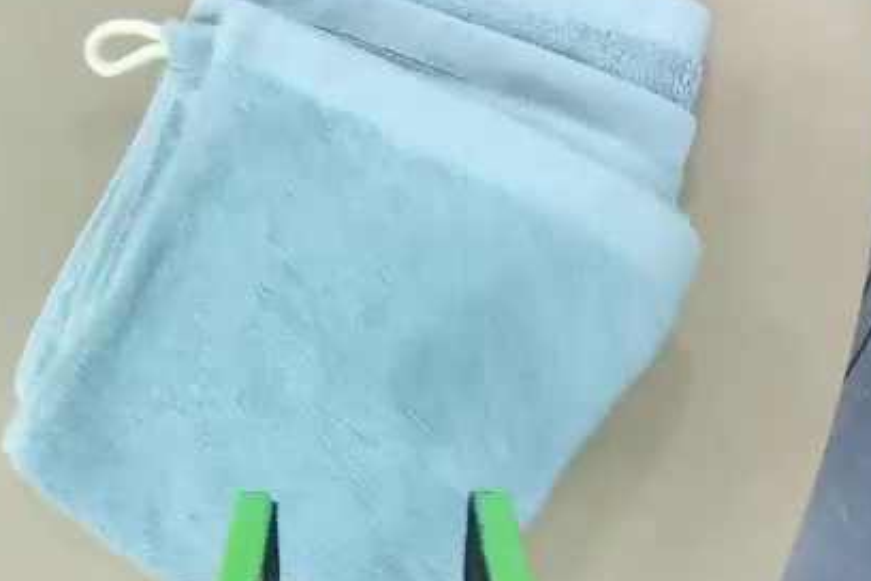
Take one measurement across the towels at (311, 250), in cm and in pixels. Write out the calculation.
Actual size ≈ 17.9 cm
Edge pixels: (121, 166), (624, 390)
Size in pixels = √((624 − 121)² + (390 − 166)²) = 551 px
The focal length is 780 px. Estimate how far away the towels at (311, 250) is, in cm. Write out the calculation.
Distance = focal length × actual size ÷ size in pixels = 780 × 17.9 ÷ 551 = 25.3 cm
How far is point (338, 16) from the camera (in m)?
0.247
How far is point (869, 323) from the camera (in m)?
0.997
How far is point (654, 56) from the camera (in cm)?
22.4
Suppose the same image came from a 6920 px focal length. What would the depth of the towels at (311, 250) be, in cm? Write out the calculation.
Distance = focal length × actual size ÷ size in pixels = 6920 × 17.9 ÷ 551 = 224.8 cm
